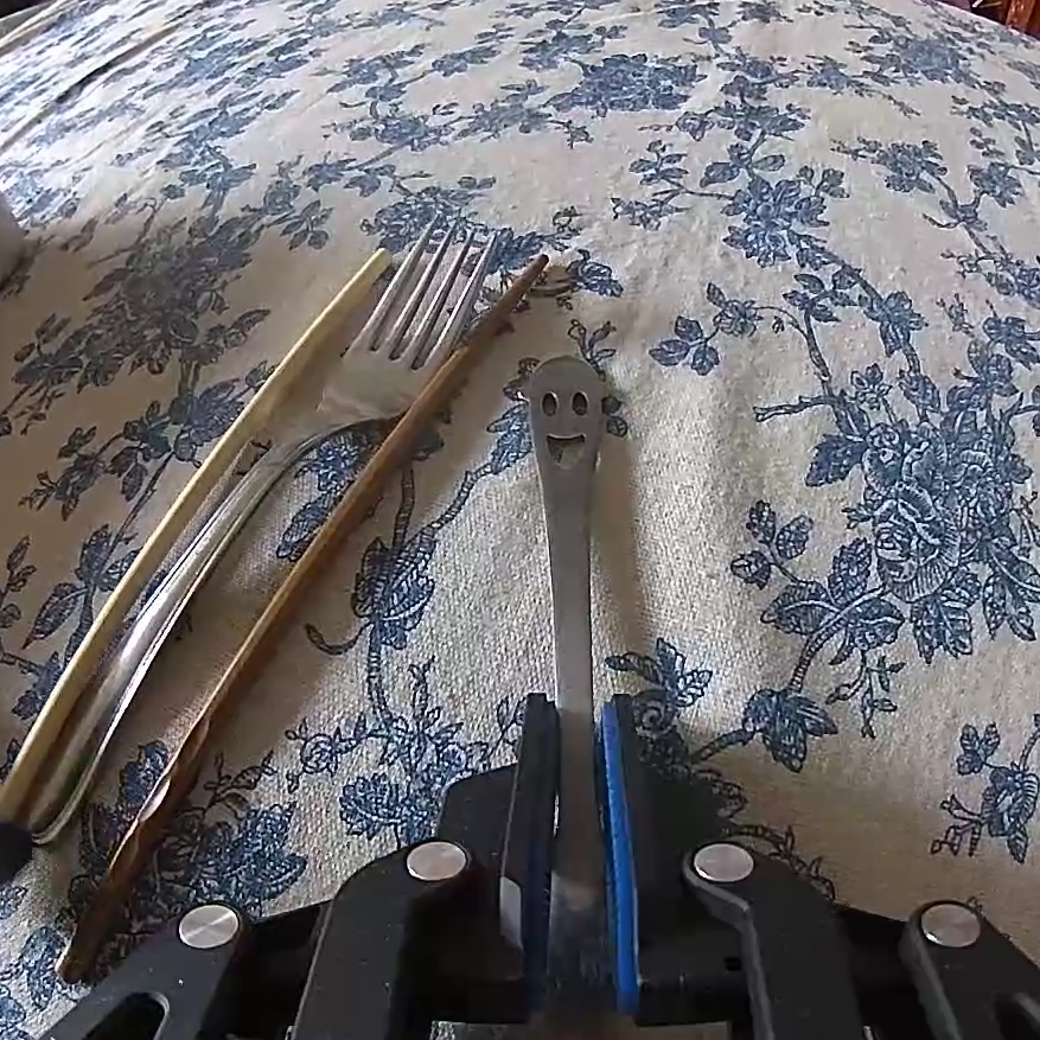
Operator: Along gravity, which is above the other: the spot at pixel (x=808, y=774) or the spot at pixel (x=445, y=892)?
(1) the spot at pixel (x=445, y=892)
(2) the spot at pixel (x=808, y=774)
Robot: 1
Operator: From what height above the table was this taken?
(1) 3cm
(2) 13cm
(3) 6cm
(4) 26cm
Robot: 2
